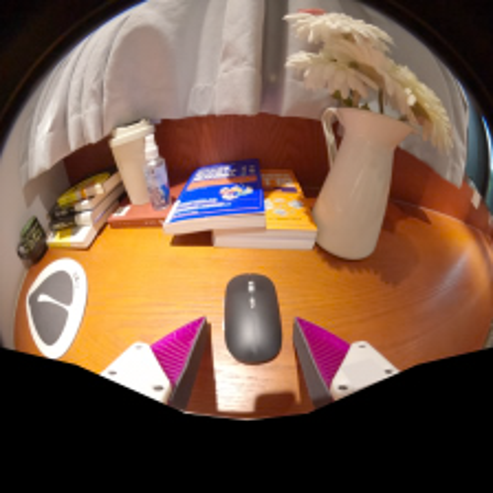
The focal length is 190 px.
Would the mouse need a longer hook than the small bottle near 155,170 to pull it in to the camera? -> no
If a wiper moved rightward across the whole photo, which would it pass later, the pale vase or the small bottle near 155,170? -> the pale vase
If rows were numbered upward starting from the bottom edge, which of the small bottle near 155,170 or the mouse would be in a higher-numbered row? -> the small bottle
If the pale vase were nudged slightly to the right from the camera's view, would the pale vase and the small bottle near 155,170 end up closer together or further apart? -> further apart
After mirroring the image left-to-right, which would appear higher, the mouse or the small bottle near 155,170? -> the small bottle
